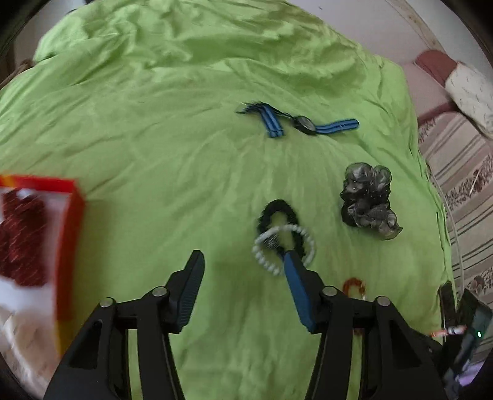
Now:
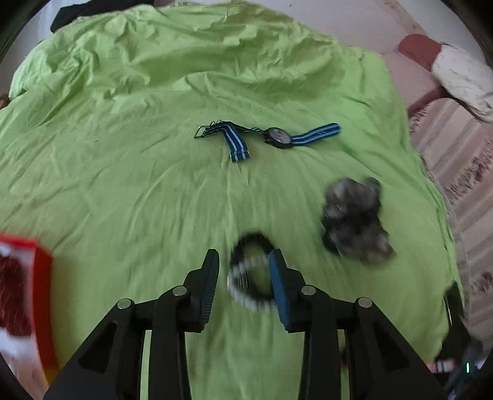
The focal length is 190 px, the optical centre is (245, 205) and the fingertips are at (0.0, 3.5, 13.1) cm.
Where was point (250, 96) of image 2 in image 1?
[282, 85]
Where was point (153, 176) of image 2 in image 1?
[202, 136]
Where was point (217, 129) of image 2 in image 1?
[255, 108]
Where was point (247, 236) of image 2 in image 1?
[279, 200]
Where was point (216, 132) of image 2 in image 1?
[254, 111]
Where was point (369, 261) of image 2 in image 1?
[379, 234]
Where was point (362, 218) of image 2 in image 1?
[375, 197]
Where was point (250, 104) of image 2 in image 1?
[283, 92]
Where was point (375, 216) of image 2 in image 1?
[386, 198]
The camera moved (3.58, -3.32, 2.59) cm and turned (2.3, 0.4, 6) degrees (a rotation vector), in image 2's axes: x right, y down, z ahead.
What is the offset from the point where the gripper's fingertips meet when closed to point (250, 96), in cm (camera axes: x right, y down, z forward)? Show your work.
Same point in image 1: (282, 85)
Lens distortion: too large to triangulate
Depth by eye ≈ 27.9 cm
Right of the camera ≈ 0.8 cm
Down from the camera ≈ -18.3 cm
From the fingertips = (right, down, depth) - fingertips = (0.8, -18.3, 27.9) - (0.0, 3.5, 13.1) = (0.8, -21.8, 14.8) cm
Between the fingers? no
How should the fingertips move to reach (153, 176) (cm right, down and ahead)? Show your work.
Same point in image 1: (202, 136)
Lens distortion: too large to triangulate
Depth by eye ≈ 17.5 cm
Right of the camera ≈ -9.3 cm
Down from the camera ≈ -3.0 cm
From the fingertips = (right, down, depth) - fingertips = (-9.3, -3.0, 17.5) - (0.0, 3.5, 13.1) = (-9.3, -6.5, 4.4) cm
Between the fingers? no
